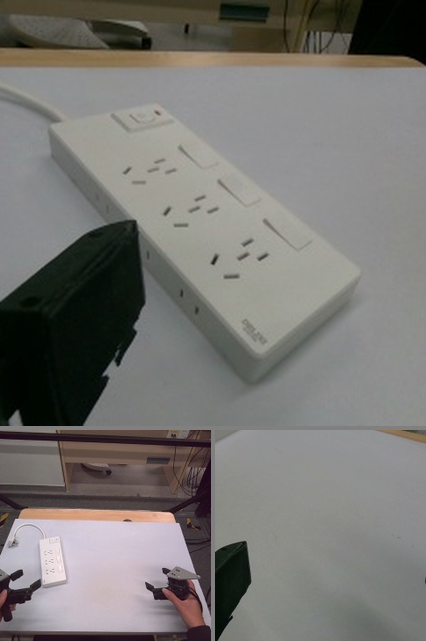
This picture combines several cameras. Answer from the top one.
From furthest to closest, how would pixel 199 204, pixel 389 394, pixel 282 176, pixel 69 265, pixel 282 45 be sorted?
pixel 282 45 → pixel 282 176 → pixel 199 204 → pixel 389 394 → pixel 69 265

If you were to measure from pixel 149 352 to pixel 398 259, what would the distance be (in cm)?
17.5

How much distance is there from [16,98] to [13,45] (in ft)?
5.703

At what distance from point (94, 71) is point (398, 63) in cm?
52.0

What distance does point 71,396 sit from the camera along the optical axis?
0.226ft

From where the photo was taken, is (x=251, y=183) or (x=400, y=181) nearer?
(x=251, y=183)

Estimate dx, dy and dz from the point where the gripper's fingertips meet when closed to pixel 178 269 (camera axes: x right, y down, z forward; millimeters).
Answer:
(-43, 21, 89)

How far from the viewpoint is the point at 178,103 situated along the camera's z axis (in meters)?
0.378

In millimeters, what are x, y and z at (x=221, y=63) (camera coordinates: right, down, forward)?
(12, -200, 517)

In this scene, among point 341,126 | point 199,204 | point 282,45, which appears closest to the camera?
point 199,204

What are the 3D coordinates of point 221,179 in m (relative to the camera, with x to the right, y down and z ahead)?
(0.006, -0.021, 0.254)

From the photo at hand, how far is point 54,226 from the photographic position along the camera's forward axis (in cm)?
24.5

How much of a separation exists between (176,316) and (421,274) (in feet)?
0.546

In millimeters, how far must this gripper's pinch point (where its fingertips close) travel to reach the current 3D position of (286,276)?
97

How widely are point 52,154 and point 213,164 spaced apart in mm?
116

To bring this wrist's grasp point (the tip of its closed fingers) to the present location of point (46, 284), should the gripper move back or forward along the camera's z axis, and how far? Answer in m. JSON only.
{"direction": "back", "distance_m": 0.041}

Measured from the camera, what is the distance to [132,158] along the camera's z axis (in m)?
0.262

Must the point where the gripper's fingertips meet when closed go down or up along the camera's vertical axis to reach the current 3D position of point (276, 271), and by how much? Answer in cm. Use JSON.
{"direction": "down", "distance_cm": 2.4}

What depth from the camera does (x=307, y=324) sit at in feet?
0.614

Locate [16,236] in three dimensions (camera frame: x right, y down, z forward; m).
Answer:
(-0.110, 0.014, 0.236)

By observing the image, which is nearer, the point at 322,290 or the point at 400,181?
the point at 322,290

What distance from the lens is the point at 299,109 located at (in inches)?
16.08

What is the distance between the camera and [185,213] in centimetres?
22.9

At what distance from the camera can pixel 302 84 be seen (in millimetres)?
458

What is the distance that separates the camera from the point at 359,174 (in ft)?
1.077

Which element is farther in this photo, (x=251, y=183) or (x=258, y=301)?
(x=251, y=183)

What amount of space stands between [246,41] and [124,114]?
185.1 cm
